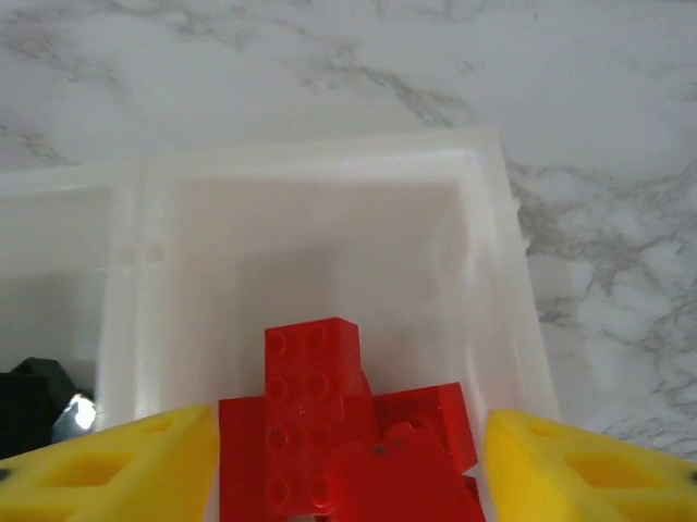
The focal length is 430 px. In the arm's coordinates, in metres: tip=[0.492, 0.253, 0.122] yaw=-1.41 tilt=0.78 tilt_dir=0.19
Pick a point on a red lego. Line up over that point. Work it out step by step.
Red lego: pixel (320, 410)
Going straight down, the gripper lands at: (355, 426)
Error right in the image ≈ -0.011 m
Error up in the image ≈ 0.005 m
Image right, in the arm's axes = (cos(yaw), sin(yaw)) = (cos(-1.41), sin(-1.41)) = (0.160, -0.987)
Image up, in the arm's axes = (-sin(yaw), cos(yaw)) = (0.987, 0.160)
Move = error right * image right + error up * image up = -0.011 * (0.160, -0.987) + 0.005 * (0.987, 0.160) = (0.003, 0.012) m
Goal = tip + move = (0.492, 0.253) + (0.003, 0.012) = (0.495, 0.265) m
Distance to move = sqrt(0.003^2 + 0.012^2) = 0.012 m
Lined up already (within 0.02 m)? 0.012 < 0.02, so yes
